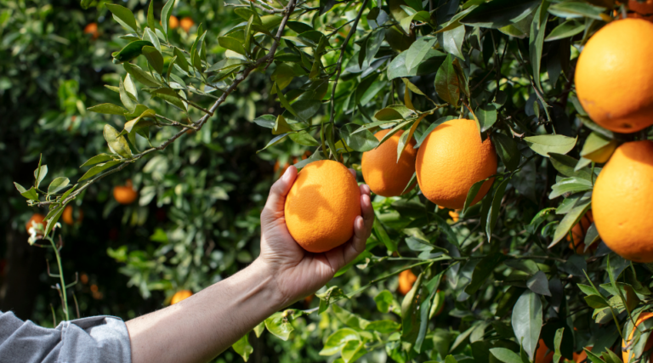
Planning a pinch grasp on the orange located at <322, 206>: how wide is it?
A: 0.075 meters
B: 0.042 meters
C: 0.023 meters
A
